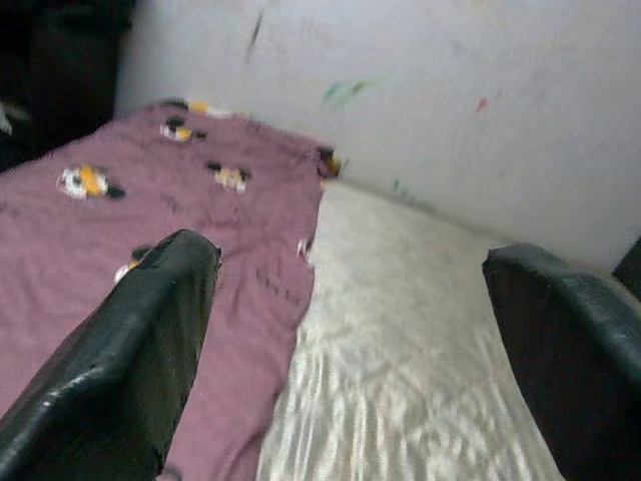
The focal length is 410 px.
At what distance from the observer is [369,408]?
58.5cm

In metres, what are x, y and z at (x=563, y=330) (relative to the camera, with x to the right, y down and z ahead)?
(0.042, 0.016, 0.071)

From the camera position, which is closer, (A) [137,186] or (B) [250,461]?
(B) [250,461]

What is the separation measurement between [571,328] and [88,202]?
840 millimetres

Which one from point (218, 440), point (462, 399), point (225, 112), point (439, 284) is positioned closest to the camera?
point (218, 440)

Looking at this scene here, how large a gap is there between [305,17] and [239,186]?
1.778 ft

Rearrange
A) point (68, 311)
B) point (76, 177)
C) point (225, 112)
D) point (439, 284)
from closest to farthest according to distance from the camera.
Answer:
point (68, 311), point (76, 177), point (439, 284), point (225, 112)

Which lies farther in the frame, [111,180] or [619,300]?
[111,180]

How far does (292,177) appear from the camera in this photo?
1156 millimetres

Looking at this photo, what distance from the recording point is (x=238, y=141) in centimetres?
117.3

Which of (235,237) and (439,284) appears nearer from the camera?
(235,237)

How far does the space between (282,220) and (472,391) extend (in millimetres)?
510

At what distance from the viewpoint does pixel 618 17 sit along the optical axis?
3.585ft

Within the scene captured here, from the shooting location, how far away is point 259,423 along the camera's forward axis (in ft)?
1.567

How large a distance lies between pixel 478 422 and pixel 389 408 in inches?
5.98

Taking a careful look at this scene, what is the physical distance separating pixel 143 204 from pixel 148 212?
3.0cm

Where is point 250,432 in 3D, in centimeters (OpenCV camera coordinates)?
(-8.0, 22.0, 46.2)

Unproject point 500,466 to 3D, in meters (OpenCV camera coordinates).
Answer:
(0.251, 0.320, 0.575)

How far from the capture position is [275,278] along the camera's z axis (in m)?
0.747

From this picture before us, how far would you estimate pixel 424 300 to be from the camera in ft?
2.905

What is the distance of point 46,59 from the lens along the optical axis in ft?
3.065

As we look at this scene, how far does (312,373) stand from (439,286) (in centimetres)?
46.5

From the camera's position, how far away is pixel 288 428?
0.517 metres
